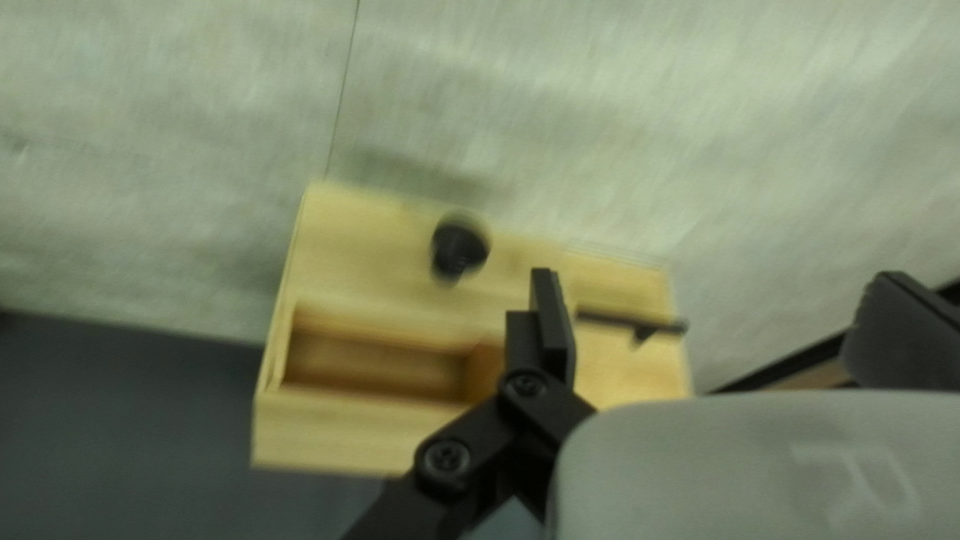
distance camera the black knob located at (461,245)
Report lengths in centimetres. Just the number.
27.2
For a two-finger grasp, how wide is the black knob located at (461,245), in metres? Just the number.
0.032
